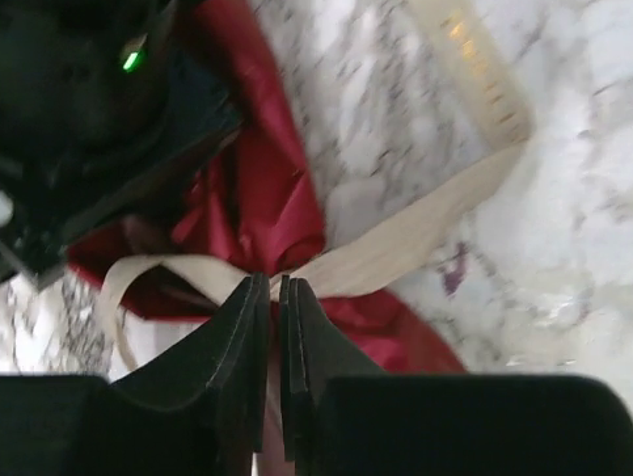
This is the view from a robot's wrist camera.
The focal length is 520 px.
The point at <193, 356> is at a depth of 3.4 inches.
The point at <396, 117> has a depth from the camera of 10.0 inches.
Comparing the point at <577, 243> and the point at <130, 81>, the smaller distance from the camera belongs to the point at <130, 81>.
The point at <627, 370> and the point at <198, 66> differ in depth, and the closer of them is the point at <198, 66>.
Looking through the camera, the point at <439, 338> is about 9.2 inches away.
